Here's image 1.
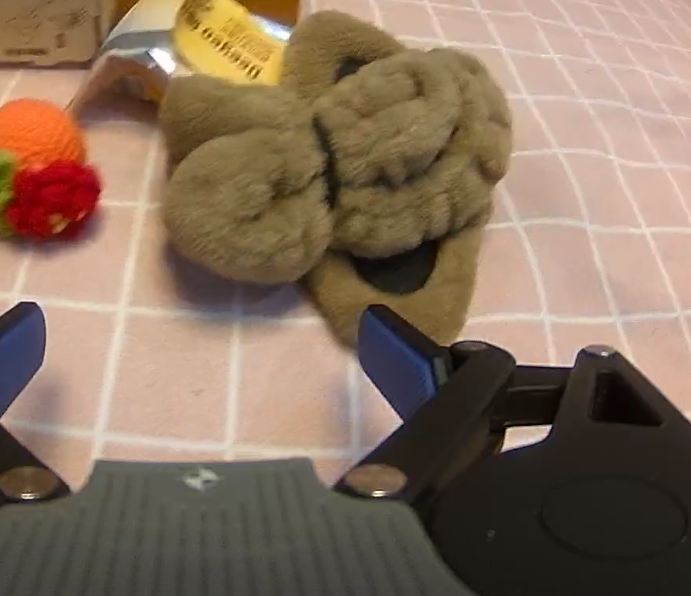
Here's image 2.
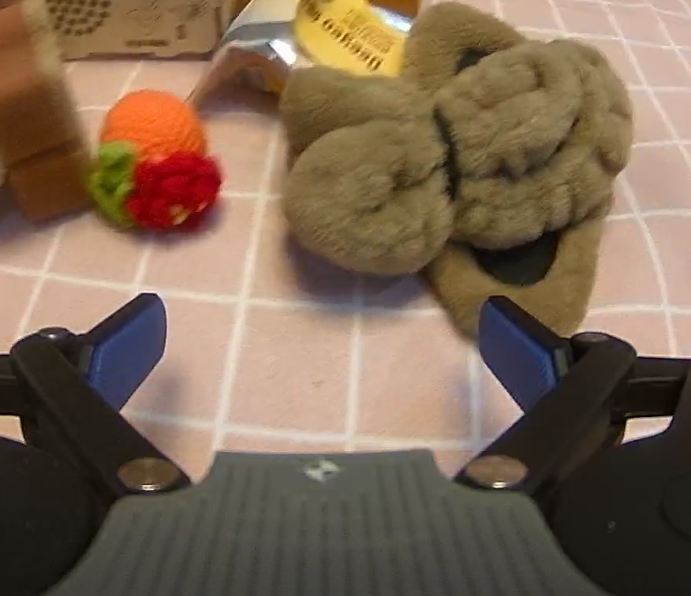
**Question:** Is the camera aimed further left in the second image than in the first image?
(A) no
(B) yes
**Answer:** B

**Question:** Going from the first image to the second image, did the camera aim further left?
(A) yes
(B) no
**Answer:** A

